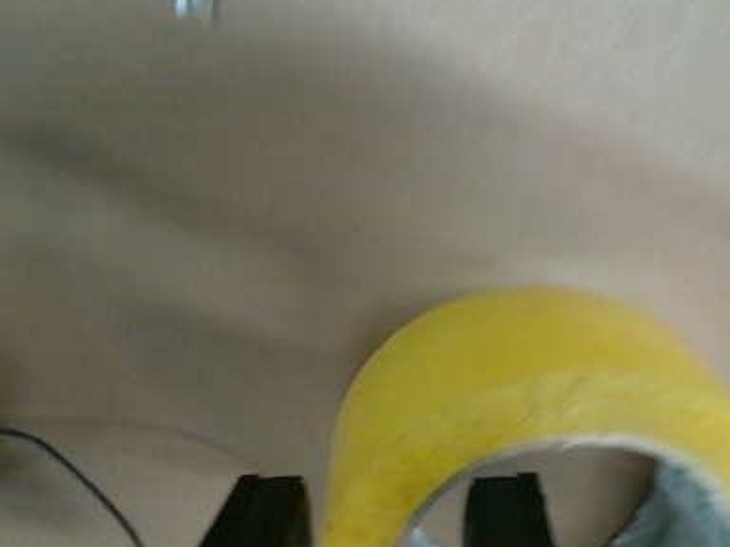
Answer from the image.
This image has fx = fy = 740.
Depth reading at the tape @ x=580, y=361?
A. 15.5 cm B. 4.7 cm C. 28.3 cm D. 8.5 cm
A
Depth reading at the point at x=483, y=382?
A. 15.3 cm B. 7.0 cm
A
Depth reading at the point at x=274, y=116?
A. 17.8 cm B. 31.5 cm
A
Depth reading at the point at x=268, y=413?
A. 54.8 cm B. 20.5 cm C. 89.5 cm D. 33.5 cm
B
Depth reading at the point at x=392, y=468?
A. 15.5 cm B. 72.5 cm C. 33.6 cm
A
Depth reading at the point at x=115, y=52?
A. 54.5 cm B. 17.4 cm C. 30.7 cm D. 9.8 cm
B
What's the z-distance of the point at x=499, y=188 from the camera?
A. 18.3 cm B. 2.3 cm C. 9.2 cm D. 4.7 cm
A
